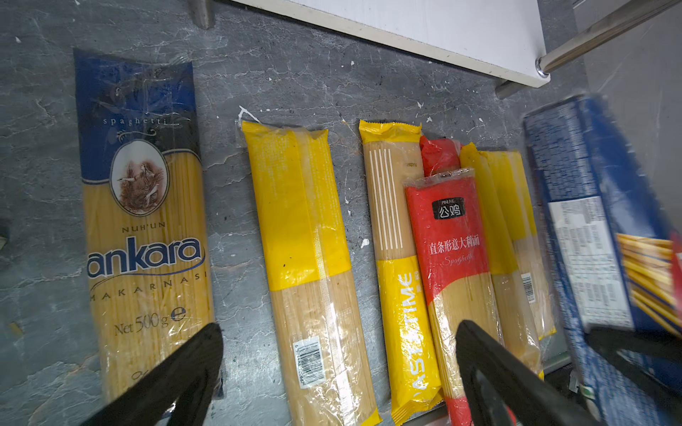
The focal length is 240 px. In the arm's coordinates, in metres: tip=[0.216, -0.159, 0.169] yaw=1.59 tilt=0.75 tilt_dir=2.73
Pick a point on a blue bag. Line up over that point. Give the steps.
Blue bag: at (144, 240)
Going straight down, the gripper lands at: (282, 291)
Error right in the image ≈ -0.106 m
Error up in the image ≈ 0.042 m
Image right, in the arm's axes = (cos(yaw), sin(yaw)) = (cos(1.59), sin(1.59)) = (-0.019, 1.000)
Image up, in the arm's axes = (-sin(yaw), cos(yaw)) = (-1.000, -0.019)
Move = error right × image right + error up × image up = -0.106 × (-0.019, 1.000) + 0.042 × (-1.000, -0.019) = (-0.040, -0.107) m
New position = tip + move = (0.216, -0.159) + (-0.040, -0.107) = (0.176, -0.266) m
Length of the move = √((-0.040)² + (-0.107)²) = 0.114 m
Already lined up (within 0.02 m)? 0.114 ≥ 0.02, so no
